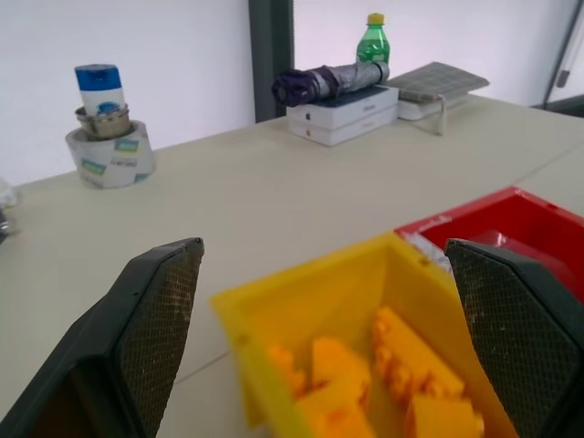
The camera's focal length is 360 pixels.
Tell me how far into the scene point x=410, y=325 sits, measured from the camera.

~23.0cm

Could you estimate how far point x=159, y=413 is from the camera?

~7.1cm

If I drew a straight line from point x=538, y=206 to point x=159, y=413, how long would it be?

~30.1cm

